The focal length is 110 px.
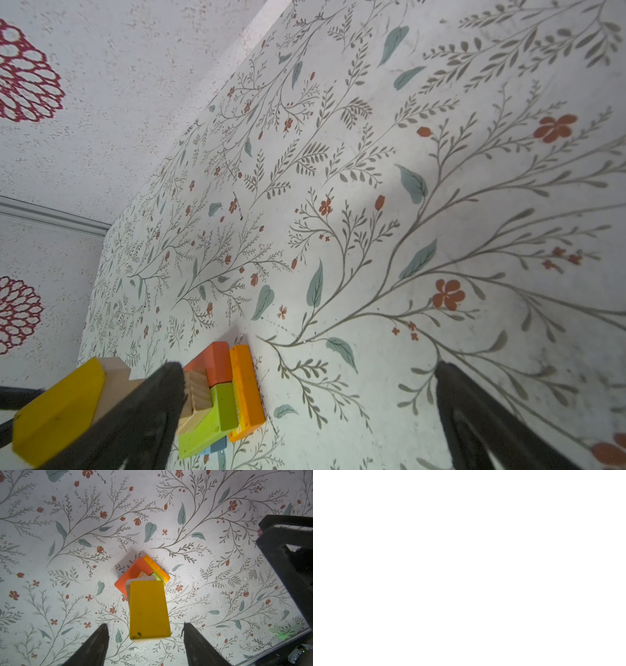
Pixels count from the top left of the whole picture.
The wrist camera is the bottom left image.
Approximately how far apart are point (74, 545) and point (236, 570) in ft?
0.992

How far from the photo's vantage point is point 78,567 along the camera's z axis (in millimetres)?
194

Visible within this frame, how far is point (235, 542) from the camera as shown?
0.203 metres

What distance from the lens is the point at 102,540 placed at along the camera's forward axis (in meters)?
0.188

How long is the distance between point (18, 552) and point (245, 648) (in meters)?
0.493

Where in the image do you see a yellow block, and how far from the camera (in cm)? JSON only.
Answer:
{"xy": [149, 610], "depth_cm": 8.6}

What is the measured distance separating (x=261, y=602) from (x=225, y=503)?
0.209 m

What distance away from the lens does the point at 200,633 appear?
0.076 meters

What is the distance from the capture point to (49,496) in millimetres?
170

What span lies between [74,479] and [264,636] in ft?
1.557

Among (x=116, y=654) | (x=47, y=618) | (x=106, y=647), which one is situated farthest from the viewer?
(x=116, y=654)

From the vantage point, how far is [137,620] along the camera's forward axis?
0.082 metres

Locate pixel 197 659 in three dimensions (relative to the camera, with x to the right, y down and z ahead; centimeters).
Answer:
(3.4, 5.7, 7.3)

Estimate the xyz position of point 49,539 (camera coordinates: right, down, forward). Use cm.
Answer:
(-16.1, -4.3, 18.2)

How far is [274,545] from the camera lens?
0.300 feet

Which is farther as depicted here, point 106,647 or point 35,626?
point 35,626

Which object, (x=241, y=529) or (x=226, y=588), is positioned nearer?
(x=241, y=529)

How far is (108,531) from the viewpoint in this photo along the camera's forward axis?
185 millimetres
